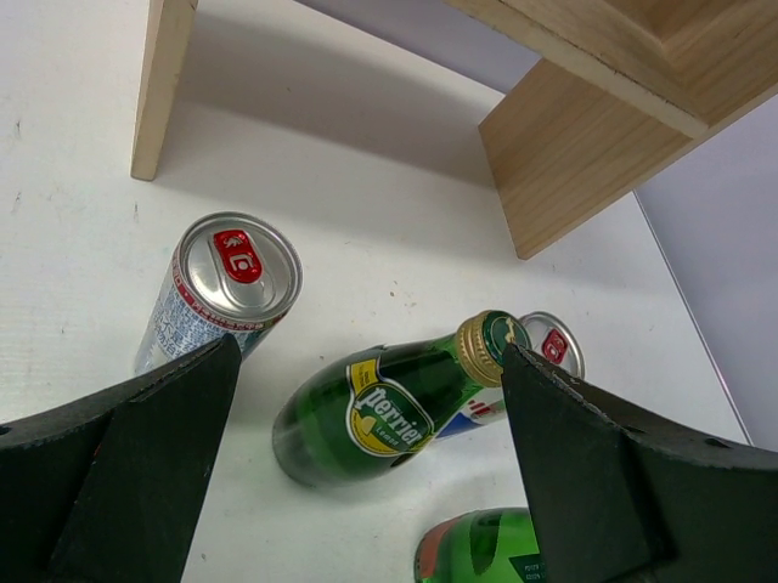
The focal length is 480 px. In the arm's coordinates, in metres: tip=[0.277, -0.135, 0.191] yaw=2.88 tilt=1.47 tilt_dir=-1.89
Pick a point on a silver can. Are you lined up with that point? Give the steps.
Silver can: at (234, 279)
Spot straight below the gripper: (219, 464)
Error right in the image ≈ -0.037 m (measured parallel to the ground, though from here the point appears right of the landing spot)
Error up in the image ≈ 0.041 m
Image right, in the arm's axes = (cos(yaw), sin(yaw)) = (cos(2.88), sin(2.88)) = (-0.966, 0.259)
Image up, in the arm's axes = (-sin(yaw), cos(yaw)) = (-0.259, -0.966)
Move = error right × image right + error up × image up = -0.037 × (-0.966, 0.259) + 0.041 × (-0.259, -0.966) = (0.025, -0.049) m
Goal = tip + move = (0.277, -0.135) + (0.025, -0.049) = (0.302, -0.184) m
Length of the move = √(0.025² + (-0.049)²) = 0.055 m
Lined up (within 0.02 m)? 0.055 ≥ 0.02, so no
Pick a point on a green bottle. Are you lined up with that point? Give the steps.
Green bottle: at (366, 413)
Spot straight below the gripper: (219, 464)
Error right in the image ≈ 0.037 m
Error up in the image ≈ 0.007 m
Image right, in the arm's axes = (cos(yaw), sin(yaw)) = (cos(2.88), sin(2.88)) = (-0.966, 0.259)
Image up, in the arm's axes = (-sin(yaw), cos(yaw)) = (-0.259, -0.966)
Move = error right × image right + error up × image up = 0.037 × (-0.966, 0.259) + 0.007 × (-0.259, -0.966) = (-0.038, 0.003) m
Goal = tip + move = (0.277, -0.135) + (-0.038, 0.003) = (0.239, -0.132) m
Length of the move = √((-0.038)² + 0.003²) = 0.038 m
Lined up (within 0.02 m)? 0.038 ≥ 0.02, so no
